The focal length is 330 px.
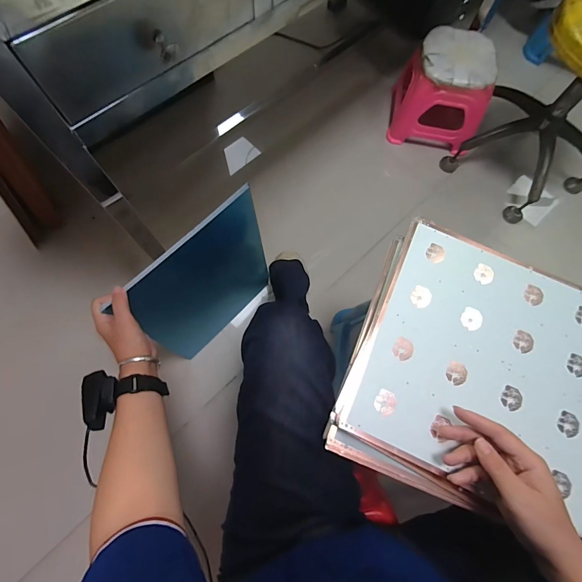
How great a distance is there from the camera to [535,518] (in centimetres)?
30.0

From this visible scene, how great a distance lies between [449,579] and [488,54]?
1129mm

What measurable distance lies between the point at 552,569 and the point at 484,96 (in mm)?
1037

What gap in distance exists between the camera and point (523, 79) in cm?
125.8

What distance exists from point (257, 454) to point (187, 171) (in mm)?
834

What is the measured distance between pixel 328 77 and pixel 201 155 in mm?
587

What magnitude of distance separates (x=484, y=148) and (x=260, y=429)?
108.3 cm

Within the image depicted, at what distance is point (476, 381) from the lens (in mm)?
394

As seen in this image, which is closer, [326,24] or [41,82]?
[41,82]

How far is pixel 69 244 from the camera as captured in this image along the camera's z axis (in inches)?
39.51

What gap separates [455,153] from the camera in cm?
102.4

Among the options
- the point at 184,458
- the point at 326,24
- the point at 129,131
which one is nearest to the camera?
the point at 184,458

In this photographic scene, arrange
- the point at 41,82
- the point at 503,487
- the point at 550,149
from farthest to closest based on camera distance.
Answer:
the point at 550,149 → the point at 503,487 → the point at 41,82

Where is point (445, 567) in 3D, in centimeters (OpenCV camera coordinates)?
(20.0, 35.7, 43.5)

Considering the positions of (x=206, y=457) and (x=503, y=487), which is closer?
(x=503, y=487)

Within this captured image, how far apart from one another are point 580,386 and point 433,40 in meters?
0.954

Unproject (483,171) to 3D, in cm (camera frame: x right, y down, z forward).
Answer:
(62.2, -38.7, 103.3)

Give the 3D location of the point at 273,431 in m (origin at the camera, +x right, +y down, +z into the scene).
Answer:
(-0.022, 0.178, 0.425)

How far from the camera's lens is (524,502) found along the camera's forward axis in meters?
0.306

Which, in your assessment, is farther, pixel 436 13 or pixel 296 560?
pixel 436 13

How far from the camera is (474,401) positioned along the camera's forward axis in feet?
1.272

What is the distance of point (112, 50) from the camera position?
0.308 m

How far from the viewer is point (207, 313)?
0.844 metres
